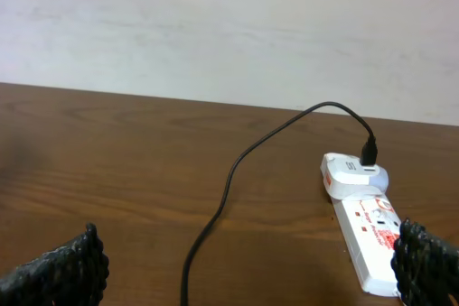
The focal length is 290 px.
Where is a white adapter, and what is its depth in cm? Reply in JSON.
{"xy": [354, 182], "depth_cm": 33.1}
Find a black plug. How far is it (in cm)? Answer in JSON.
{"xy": [369, 149], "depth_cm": 33.9}
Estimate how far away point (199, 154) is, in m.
0.441
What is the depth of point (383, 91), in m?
0.593
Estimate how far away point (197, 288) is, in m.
0.259
